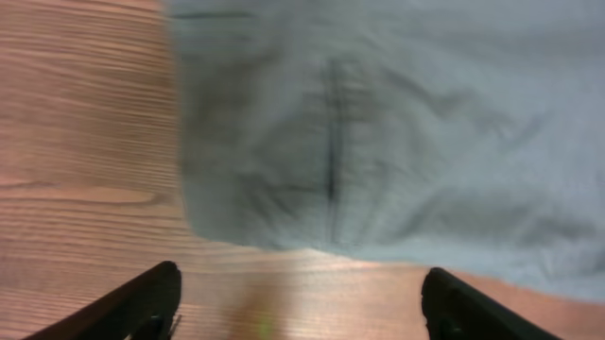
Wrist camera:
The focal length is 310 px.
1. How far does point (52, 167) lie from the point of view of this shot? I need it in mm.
226 mm
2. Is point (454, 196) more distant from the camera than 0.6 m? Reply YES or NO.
NO
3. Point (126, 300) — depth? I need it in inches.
2.7 in
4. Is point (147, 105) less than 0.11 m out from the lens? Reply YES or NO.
NO
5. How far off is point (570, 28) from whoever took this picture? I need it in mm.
187 mm
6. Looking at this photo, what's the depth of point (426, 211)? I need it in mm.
246 mm
